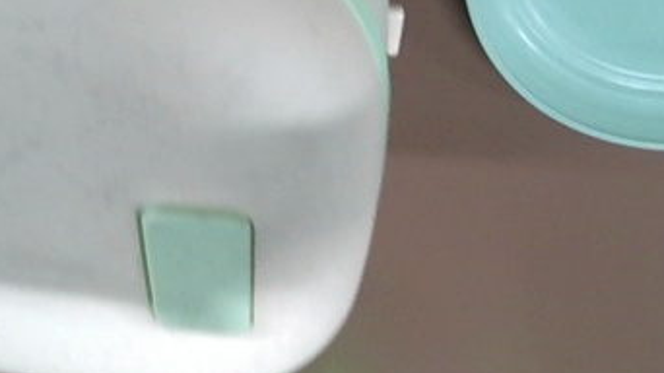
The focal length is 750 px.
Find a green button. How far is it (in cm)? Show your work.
Position in the image: (197, 267)
Endpoints: (144, 271), (253, 271)
Apparent size = 253 - 144 = 109 px
Actual size ≈ 2.6 cm
Distance = focal length * actual size / apparent size = 750 * 2.6 / 109 = 17.9 cm
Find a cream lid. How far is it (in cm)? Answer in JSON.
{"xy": [20, 57], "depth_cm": 14.2}
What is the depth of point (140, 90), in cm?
14.3
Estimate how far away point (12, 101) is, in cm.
14.8
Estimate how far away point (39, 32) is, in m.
0.139
